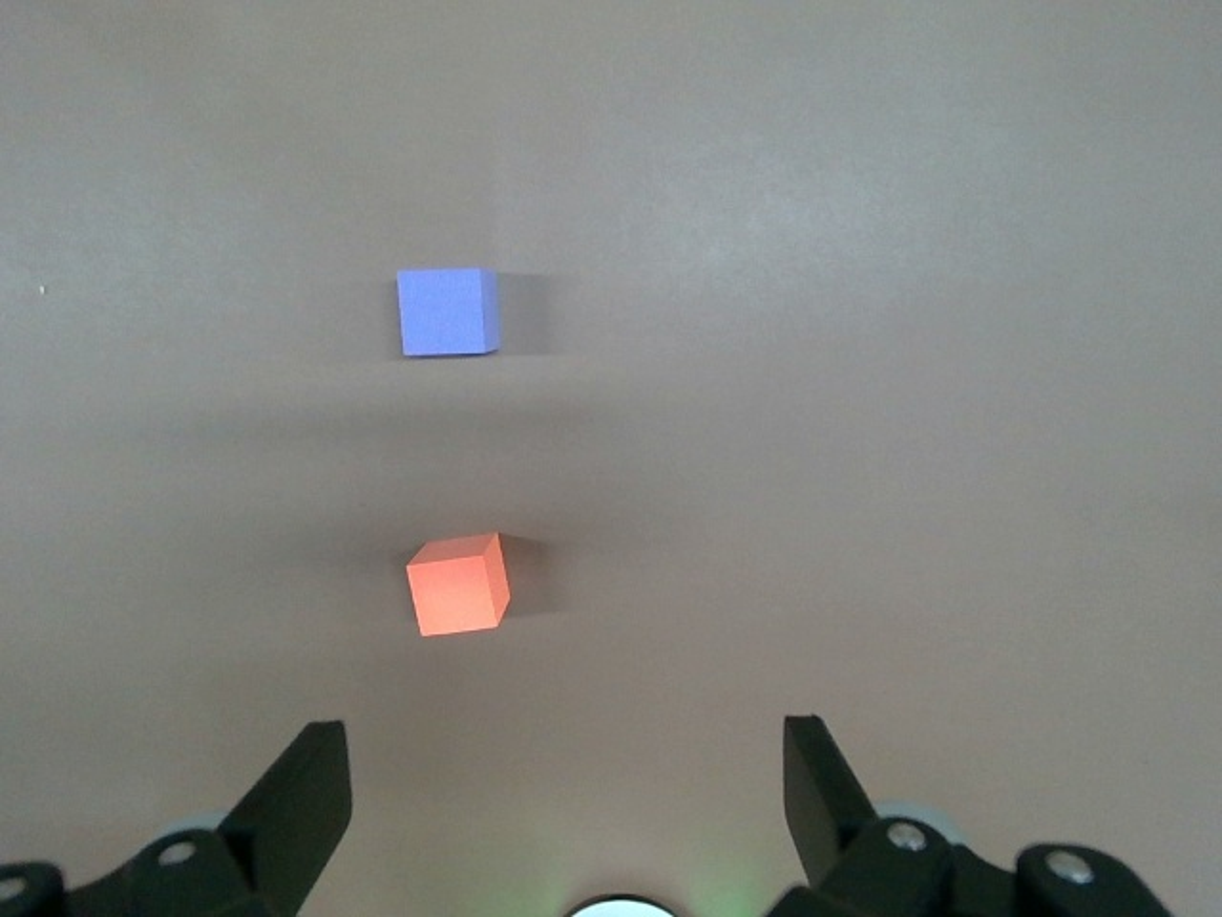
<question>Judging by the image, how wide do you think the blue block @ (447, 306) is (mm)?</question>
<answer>68</answer>
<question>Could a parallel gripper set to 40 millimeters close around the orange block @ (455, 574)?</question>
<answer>no</answer>
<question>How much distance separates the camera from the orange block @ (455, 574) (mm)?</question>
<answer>570</answer>
